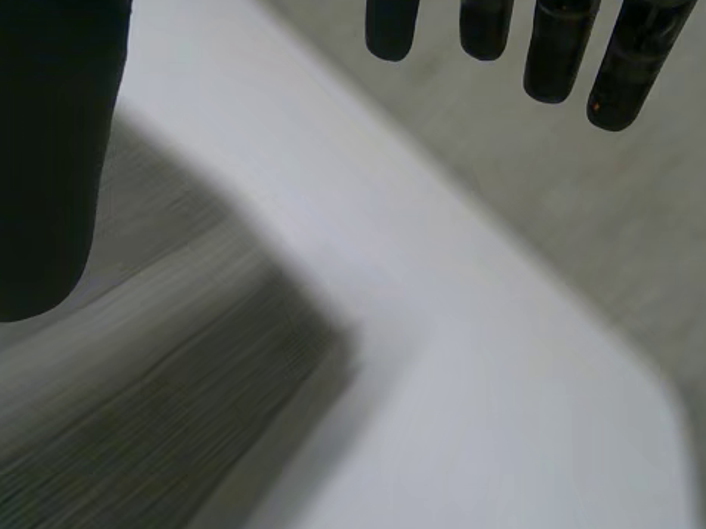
Depth reading at the spot at [566, 272]? Give it in centimetres. Leave out the unit.
62.8

At what distance from the camera does the spot at [601, 331] appear? Give it in centimetres. Leave out the unit.
62.4

I'd like the distance from the camera to the spot at [208, 126]. Give it in centimetres. Leave out the unit.
44.2

Along the viewing direction, how far away is the spot at [502, 396]? Give it in centimetres. Leave out the unit.
44.4

Give the 3D distance separating the spot at [632, 334] and the spot at [208, 126]. Give it in centimetres. Leave out the unit.
48.5

Work out how far the spot at [632, 334] is from the camera's viewpoint. Give it in centimetres. Leave out the unit.
62.2

